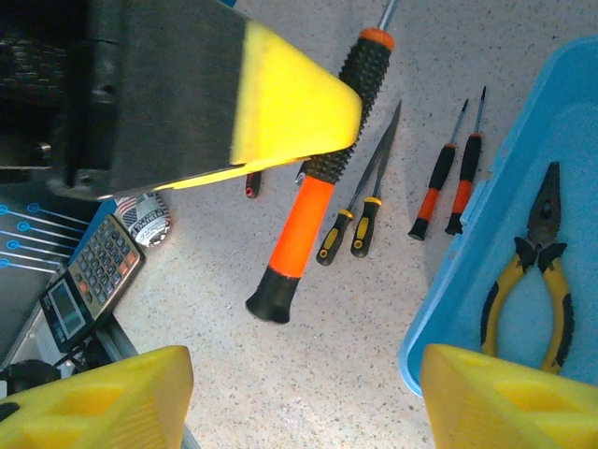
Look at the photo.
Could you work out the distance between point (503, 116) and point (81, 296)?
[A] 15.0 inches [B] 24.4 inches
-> [B]
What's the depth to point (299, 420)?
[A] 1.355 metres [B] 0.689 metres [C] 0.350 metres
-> [C]
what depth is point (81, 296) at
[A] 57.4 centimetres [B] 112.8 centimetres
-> [A]
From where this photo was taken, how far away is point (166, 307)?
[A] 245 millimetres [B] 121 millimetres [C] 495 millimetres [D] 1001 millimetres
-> [C]
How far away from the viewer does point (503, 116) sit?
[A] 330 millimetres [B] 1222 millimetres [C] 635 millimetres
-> [A]
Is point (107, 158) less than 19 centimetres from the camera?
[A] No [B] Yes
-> [B]
